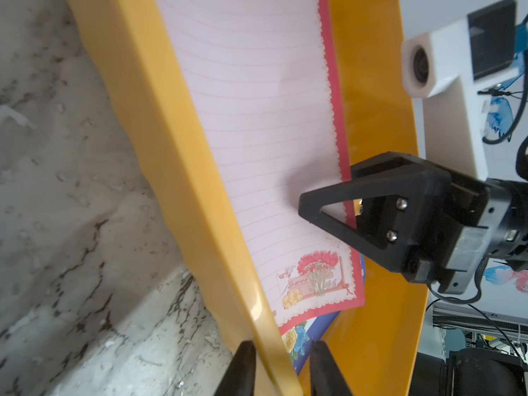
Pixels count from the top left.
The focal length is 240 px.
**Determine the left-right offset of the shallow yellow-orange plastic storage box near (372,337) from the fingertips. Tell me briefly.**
9 cm right or so.

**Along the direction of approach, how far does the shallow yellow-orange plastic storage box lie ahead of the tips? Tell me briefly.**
That'd be 9 cm.

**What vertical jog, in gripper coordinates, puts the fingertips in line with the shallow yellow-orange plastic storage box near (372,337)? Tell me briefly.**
Move the gripper 11 cm down.

